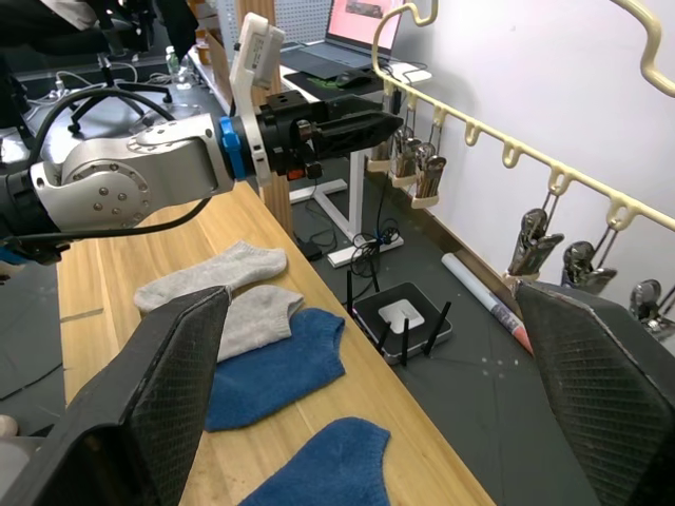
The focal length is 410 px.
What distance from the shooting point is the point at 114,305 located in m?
0.50

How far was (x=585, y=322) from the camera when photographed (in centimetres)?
7.6

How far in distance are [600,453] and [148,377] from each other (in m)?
0.08

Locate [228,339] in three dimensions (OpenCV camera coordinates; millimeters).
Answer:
(-119, 96, 444)

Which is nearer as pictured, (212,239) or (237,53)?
(237,53)

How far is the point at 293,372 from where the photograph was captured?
422 mm

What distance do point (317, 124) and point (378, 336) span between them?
90.4 cm

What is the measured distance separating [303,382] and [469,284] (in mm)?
1027

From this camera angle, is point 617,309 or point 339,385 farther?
point 339,385

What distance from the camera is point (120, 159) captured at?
0.885 feet

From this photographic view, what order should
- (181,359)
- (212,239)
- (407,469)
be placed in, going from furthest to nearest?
(212,239) > (407,469) > (181,359)

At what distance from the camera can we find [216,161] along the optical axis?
303mm

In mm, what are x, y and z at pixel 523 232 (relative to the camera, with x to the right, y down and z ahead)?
(122, -12, 271)

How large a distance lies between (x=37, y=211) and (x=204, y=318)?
0.25 metres

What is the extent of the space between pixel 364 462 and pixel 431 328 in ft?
2.80

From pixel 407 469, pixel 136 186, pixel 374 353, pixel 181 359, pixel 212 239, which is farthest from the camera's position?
pixel 212 239

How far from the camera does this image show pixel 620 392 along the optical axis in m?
0.07

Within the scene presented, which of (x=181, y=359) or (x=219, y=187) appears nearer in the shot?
(x=181, y=359)

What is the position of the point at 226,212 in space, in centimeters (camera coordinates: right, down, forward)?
(-17.6, -6.0, 64.6)

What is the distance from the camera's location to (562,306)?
84 mm

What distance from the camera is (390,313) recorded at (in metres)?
1.21

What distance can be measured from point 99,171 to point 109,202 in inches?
0.86

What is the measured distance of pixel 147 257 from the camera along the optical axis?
0.56 metres
